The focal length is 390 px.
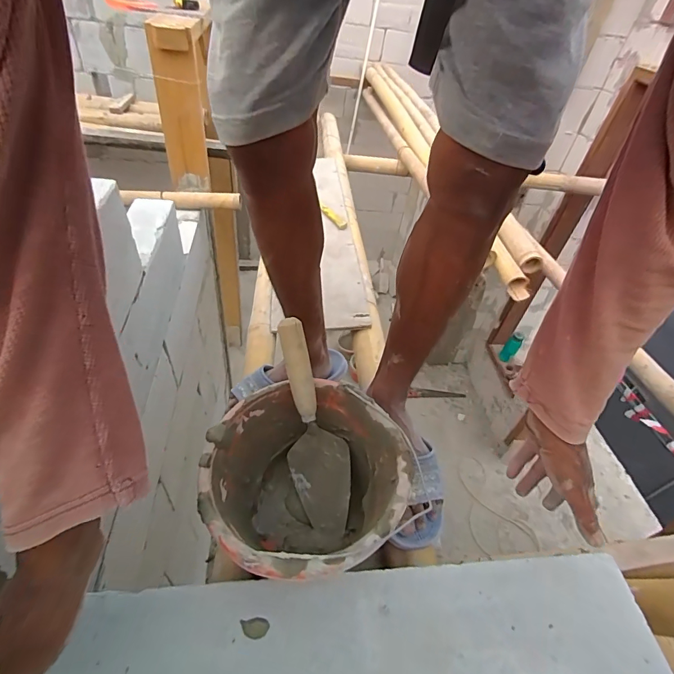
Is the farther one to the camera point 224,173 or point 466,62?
point 224,173

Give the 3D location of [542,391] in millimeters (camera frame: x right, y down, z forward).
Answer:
(201, 53, 381)

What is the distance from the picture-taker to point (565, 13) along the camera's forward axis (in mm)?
277

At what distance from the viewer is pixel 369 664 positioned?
37.1 centimetres

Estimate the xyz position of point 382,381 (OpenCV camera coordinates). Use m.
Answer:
(0.068, 0.067, 0.585)

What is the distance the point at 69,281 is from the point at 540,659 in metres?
0.517

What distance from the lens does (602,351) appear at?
318 mm

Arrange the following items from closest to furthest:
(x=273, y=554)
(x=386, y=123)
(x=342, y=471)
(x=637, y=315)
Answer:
(x=637, y=315)
(x=273, y=554)
(x=342, y=471)
(x=386, y=123)

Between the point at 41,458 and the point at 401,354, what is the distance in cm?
40.5

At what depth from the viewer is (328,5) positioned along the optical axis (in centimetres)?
33.2

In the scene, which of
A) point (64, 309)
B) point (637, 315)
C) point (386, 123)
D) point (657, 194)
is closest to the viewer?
point (64, 309)

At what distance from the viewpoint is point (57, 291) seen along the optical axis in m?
0.205

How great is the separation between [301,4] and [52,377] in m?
0.342

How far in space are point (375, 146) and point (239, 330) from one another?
5.066 ft

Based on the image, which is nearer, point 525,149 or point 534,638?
point 525,149

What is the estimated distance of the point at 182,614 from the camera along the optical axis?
1.342ft

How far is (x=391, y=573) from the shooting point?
1.408 feet

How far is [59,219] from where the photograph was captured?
0.639 feet

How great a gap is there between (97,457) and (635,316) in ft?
1.269

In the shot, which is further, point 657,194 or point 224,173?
point 224,173

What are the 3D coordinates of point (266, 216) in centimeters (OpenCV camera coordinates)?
(-8.2, -13.9, 45.0)

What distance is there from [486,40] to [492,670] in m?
0.550

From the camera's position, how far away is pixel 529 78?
0.289 m
